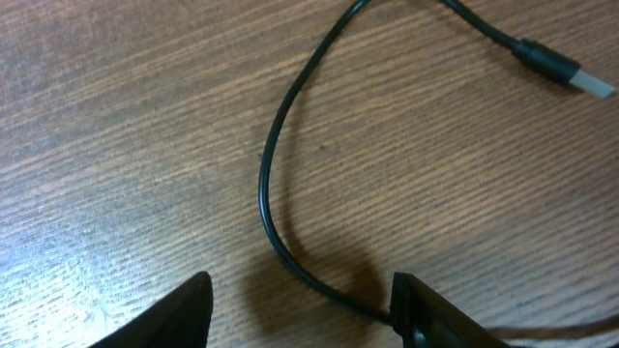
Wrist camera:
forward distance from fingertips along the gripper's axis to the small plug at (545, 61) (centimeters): 5
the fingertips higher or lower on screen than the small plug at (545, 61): lower
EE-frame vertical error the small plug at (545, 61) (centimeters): 6 up
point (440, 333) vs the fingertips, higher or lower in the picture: lower
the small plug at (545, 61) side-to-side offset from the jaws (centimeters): 9 to the right
